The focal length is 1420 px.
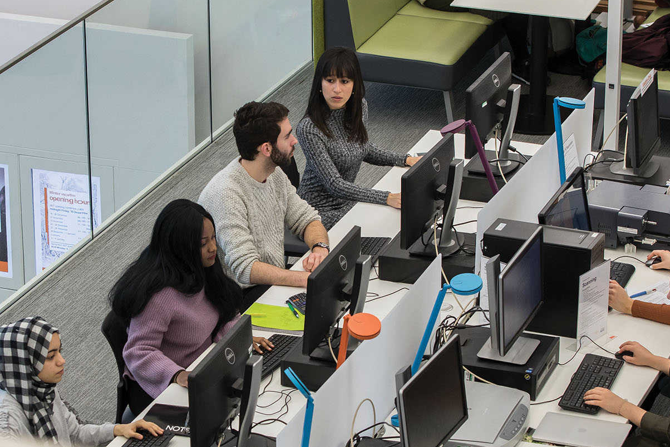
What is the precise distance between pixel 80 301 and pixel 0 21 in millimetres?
5154

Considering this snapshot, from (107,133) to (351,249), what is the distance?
7.66 ft

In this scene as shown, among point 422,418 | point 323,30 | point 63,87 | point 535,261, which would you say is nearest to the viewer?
point 422,418

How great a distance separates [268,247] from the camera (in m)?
5.04

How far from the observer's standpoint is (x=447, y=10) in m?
7.67

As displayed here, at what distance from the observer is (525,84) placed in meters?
7.24

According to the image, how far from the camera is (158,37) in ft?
21.9

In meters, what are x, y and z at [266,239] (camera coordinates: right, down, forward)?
(-0.24, 0.06, 5.04)

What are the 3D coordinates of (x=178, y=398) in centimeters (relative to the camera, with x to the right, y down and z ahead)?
(-46, 52, 417)

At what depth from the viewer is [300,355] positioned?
432cm

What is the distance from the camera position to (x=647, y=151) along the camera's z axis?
17.7ft

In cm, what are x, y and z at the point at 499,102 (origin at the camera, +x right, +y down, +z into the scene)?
(64, -47, 557)

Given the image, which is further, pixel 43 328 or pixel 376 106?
pixel 376 106

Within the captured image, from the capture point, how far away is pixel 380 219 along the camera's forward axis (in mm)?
5305

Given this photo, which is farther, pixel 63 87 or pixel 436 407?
pixel 63 87

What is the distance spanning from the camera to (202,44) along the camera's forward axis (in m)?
6.99

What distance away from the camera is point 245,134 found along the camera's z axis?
4880 mm

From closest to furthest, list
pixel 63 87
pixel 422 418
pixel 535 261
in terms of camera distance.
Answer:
pixel 422 418
pixel 535 261
pixel 63 87

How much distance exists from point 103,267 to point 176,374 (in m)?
2.03

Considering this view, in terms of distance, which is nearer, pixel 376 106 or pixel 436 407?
pixel 436 407

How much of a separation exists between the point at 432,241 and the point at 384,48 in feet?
8.08

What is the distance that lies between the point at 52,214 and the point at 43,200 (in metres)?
0.11

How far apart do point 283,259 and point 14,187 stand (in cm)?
131
